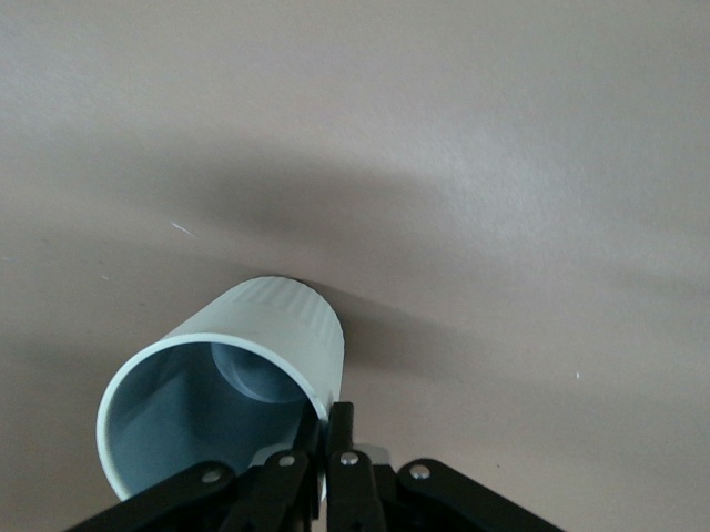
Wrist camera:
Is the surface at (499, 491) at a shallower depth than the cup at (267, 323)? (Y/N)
N
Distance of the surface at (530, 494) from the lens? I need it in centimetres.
Around 24.6 centimetres.
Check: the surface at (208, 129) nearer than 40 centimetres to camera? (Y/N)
Y
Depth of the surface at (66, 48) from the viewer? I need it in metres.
That's 0.217 metres.
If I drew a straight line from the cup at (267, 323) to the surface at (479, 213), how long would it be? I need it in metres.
About 0.119 metres.
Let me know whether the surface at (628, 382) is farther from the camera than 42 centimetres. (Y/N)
N
